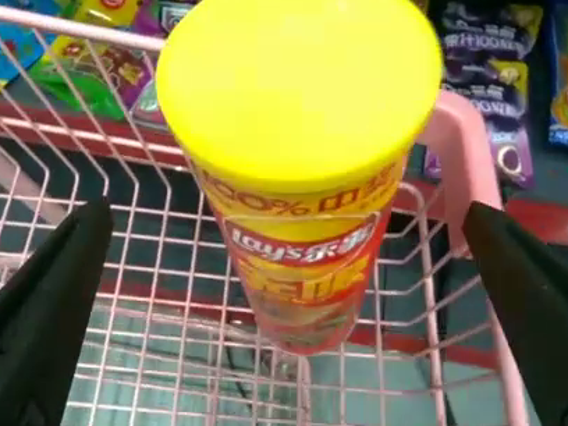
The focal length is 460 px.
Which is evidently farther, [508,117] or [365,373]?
[365,373]

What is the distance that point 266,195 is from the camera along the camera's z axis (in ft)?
0.367

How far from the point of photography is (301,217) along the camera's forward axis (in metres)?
0.120

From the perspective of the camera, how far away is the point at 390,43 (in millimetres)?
116

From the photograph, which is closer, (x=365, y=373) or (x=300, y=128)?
(x=300, y=128)

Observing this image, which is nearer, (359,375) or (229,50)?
(229,50)

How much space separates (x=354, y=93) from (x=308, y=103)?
0.037 ft

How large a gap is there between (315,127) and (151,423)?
0.843 metres

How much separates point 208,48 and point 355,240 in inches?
2.77

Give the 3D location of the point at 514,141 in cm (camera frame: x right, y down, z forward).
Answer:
(23.4, -7.2, 47.8)

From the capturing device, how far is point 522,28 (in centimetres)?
55.0

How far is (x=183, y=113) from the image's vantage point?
111mm

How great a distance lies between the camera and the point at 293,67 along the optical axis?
0.377 ft

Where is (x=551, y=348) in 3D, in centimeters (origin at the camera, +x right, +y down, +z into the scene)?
(5.4, 2.7, 9.2)

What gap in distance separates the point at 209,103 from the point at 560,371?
0.313 ft

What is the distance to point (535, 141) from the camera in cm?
49.3

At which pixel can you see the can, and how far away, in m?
(300,256), 0.140 m

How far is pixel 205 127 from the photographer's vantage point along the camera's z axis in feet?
0.360
